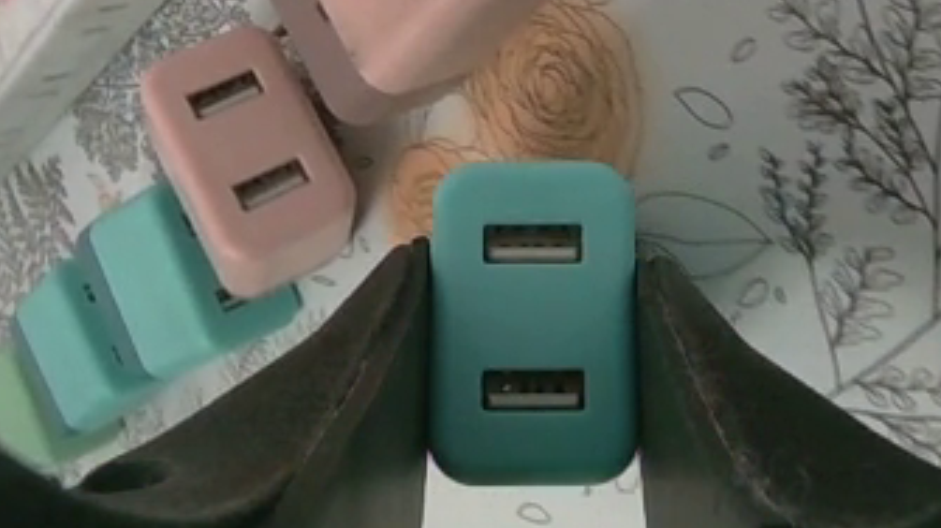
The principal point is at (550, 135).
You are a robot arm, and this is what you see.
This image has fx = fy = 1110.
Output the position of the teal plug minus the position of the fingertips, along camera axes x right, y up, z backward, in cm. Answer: (-0.1, -0.8, 1.4)
